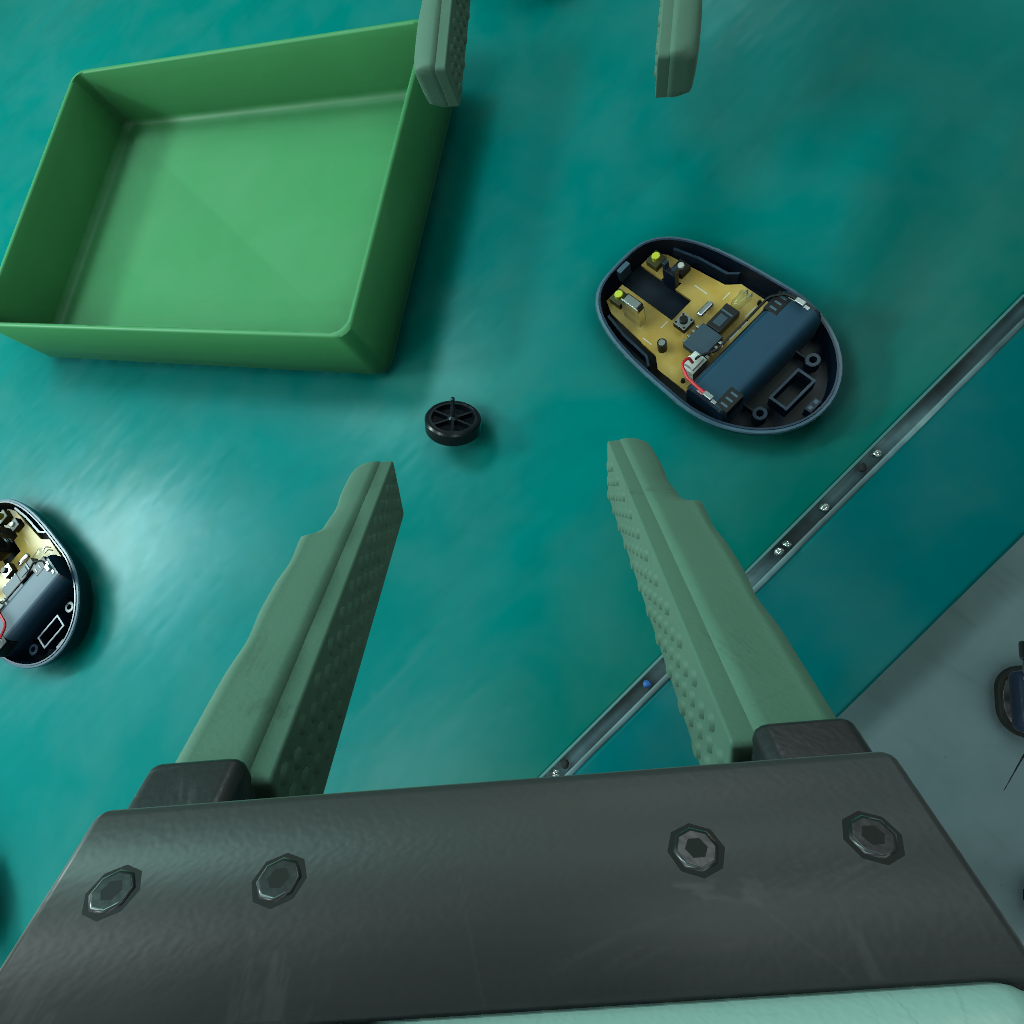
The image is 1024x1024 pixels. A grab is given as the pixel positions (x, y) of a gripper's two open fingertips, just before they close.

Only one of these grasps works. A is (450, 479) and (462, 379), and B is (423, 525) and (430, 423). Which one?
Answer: A

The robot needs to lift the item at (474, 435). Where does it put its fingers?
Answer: [[423, 464], [493, 392]]

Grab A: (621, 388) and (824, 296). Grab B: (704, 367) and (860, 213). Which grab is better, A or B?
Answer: A

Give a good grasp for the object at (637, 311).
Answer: [[639, 415], [786, 262]]

